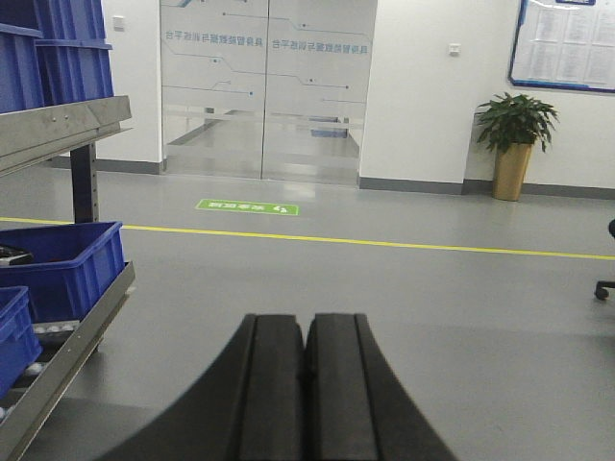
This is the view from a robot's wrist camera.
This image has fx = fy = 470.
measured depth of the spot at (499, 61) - 4265 mm.
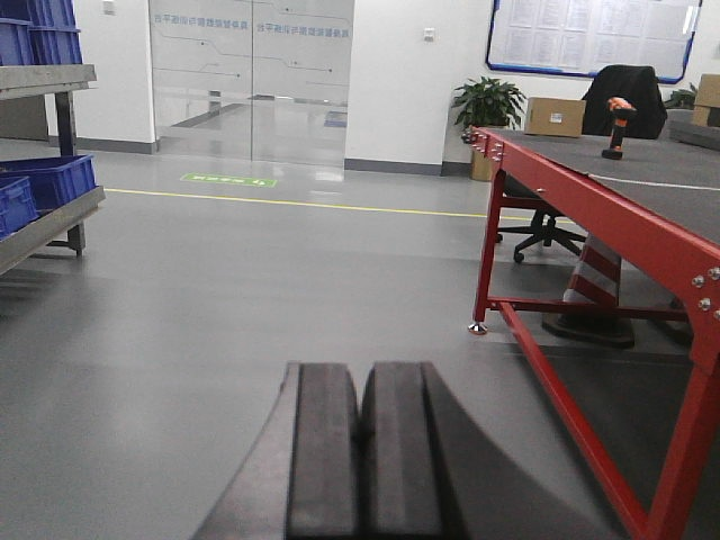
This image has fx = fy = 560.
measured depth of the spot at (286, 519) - 75 mm.
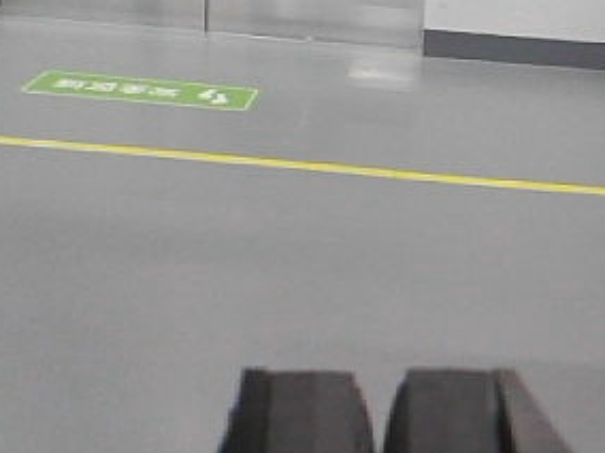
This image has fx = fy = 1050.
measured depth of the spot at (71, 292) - 2167 mm.
